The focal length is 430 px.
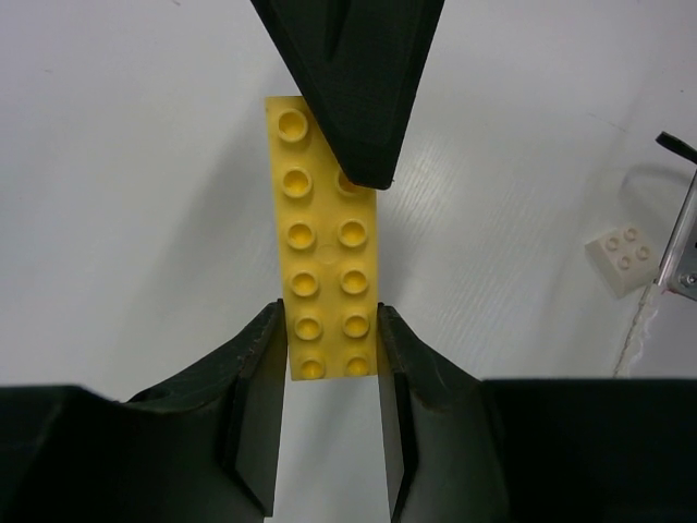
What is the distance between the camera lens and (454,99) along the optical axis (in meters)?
0.368

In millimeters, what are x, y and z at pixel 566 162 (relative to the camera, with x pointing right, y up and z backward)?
(178, 82, -352)

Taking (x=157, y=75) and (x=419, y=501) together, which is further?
(x=157, y=75)

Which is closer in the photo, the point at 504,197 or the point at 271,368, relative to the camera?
the point at 271,368

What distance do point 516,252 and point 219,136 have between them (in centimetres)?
26.7

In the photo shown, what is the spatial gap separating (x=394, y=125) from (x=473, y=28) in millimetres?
336

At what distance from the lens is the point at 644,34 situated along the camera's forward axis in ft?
1.227

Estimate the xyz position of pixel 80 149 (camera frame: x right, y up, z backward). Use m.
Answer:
(-0.240, 0.099, -0.372)

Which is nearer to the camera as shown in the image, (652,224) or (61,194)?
(652,224)

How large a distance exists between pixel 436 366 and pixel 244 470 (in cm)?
4.4

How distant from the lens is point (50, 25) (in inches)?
15.79

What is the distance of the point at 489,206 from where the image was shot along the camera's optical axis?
13.64 inches

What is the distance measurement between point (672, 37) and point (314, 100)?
421 mm

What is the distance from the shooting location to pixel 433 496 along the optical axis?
6.4 cm

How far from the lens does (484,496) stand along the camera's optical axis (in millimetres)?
44

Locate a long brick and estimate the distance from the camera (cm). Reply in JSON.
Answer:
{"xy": [325, 234], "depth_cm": 13.6}

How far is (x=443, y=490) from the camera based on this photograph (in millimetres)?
59

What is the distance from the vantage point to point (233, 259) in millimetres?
345
